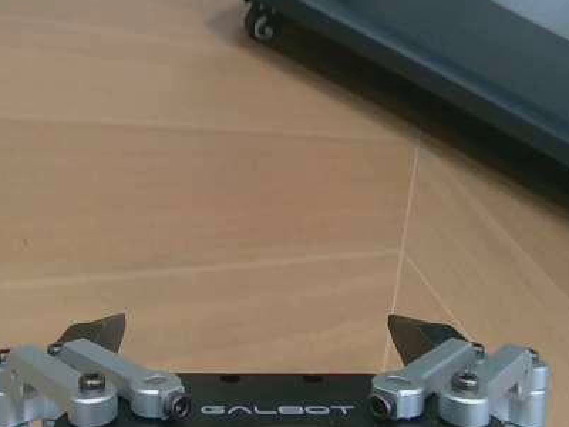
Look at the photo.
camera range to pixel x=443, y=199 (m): 0.462
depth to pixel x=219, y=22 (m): 0.571
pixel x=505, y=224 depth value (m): 0.480
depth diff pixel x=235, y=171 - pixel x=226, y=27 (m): -0.194
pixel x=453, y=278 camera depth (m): 0.381
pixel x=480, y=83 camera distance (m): 0.498
